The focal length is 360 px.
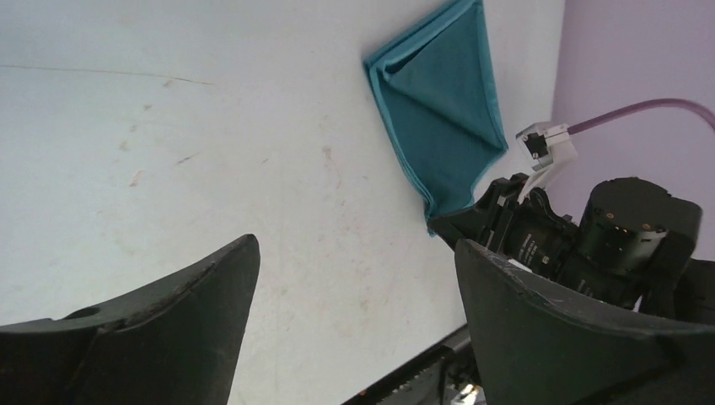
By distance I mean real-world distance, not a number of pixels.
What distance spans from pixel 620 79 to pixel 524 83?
0.745 ft

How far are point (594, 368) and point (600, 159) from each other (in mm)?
804

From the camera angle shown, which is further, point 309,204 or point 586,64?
point 586,64

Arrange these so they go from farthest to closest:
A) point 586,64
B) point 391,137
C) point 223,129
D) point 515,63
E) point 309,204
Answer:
point 586,64
point 515,63
point 391,137
point 309,204
point 223,129

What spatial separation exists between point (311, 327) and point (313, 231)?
0.304ft

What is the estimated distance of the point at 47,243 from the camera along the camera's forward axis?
191mm

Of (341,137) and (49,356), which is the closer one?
(49,356)

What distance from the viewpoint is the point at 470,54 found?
0.46 metres

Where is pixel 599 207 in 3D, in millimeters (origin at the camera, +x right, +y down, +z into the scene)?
(177, 3, 266)

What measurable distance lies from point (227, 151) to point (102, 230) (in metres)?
0.09

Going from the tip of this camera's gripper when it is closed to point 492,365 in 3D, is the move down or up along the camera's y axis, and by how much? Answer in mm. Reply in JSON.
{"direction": "down", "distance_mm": 31}

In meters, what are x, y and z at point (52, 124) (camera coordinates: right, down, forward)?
(-0.159, -0.041, 0.185)

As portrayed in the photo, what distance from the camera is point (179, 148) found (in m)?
0.23

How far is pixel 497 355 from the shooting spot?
0.10 m

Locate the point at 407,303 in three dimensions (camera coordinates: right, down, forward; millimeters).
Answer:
(61, 124, 454)

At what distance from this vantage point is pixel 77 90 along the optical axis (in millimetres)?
191

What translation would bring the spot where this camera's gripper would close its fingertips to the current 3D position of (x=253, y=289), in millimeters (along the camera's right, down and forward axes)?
(-41, 17, -5)

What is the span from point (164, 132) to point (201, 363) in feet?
0.57

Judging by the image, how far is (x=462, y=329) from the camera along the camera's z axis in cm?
58.5

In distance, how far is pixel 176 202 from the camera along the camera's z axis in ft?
0.77

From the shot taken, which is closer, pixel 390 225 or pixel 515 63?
pixel 390 225

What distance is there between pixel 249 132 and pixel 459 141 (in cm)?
30.2

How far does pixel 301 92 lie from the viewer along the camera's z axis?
0.29 m

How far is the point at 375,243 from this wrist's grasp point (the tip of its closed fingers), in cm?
24.3

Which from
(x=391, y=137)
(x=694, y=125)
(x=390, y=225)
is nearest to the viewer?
(x=391, y=137)

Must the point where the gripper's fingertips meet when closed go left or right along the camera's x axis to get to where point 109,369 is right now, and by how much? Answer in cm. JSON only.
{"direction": "left", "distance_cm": 4.2}

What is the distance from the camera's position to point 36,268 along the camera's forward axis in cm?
18.9
